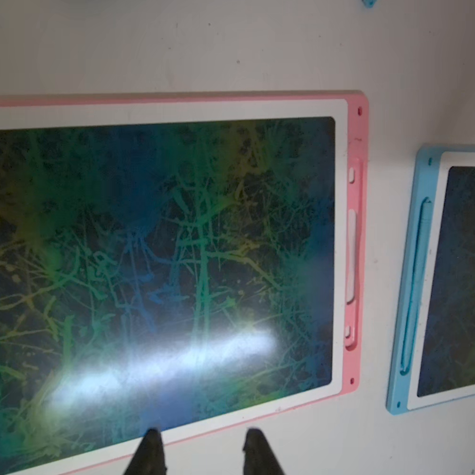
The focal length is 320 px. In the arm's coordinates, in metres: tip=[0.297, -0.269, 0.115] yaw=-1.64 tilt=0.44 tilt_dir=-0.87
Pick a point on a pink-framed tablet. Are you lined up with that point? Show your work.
Pink-framed tablet: pixel (88, 268)
Where the gripper would land: (152, 329)
Gap right in the image ≈ -0.033 m
Gap up in the image ≈ 0.036 m
Image right, in the arm's axes = (cos(yaw), sin(yaw)) = (cos(-1.64), sin(-1.64)) = (-0.069, -0.998)
Image up, in the arm's axes = (-sin(yaw), cos(yaw)) = (0.998, -0.069)
Move = gap right · image right + gap up · image up = -0.033 · (-0.069, -0.998) + 0.036 · (0.998, -0.069) = (0.038, 0.030) m
Target = tip + move = (0.297, -0.269) + (0.038, 0.030) = (0.335, -0.239) m
Length of the move = √(0.038² + 0.030²) = 0.048 m
Lined up (within 0.02 m)? 0.048 ≥ 0.02, so no
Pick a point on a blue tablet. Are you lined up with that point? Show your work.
Blue tablet: pixel (474, 343)
Where the gripper would land: (152, 329)
Gap right in the image ≈ 0.263 m
Gap up in the image ≈ -0.040 m
Image right, in the arm's axes = (cos(yaw), sin(yaw)) = (cos(-1.64), sin(-1.64)) = (-0.069, -0.998)
Image up, in the arm's axes = (-sin(yaw), cos(yaw)) = (0.998, -0.069)
Move = gap right · image right + gap up · image up = 0.263 · (-0.069, -0.998) + (-0.040) · (0.998, -0.069) = (-0.058, -0.260) m
Target = tip + move = (0.297, -0.269) + (-0.058, -0.260) = (0.239, -0.529) m
Length of the move = √((-0.058)² + (-0.260)²) = 0.266 m
Lined up (within 0.02 m)? 0.266 ≥ 0.02, so no
